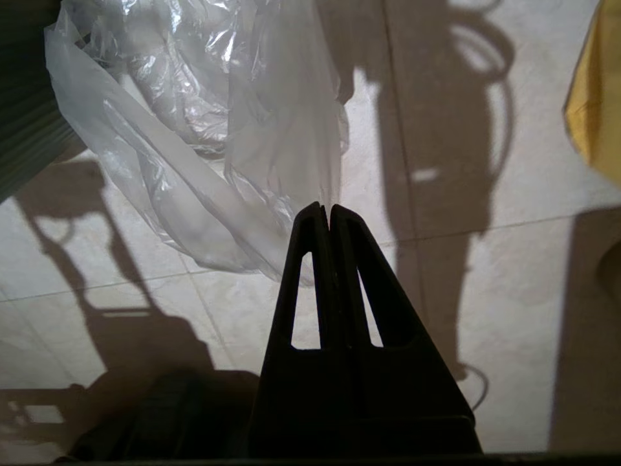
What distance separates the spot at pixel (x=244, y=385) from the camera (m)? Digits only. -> 0.694
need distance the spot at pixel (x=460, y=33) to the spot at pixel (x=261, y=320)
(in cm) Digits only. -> 43.8
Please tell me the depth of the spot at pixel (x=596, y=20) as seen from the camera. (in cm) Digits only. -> 36.2
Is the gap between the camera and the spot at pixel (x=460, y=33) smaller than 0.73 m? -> yes
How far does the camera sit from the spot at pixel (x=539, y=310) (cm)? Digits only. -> 56.3
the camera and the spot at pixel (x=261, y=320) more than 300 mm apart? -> yes
